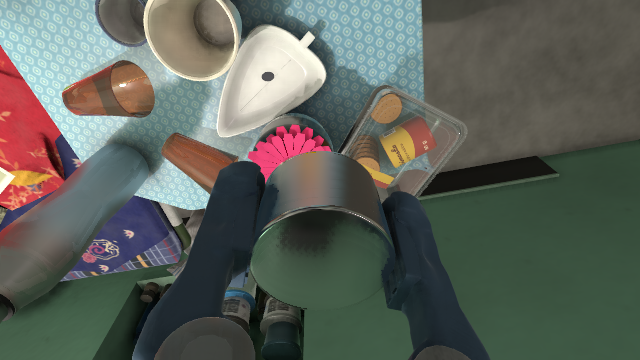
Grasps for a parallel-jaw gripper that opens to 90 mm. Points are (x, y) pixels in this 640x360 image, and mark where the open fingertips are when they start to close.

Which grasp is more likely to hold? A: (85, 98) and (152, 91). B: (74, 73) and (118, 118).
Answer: B

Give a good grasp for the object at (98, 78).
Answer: [[84, 66], [117, 120]]

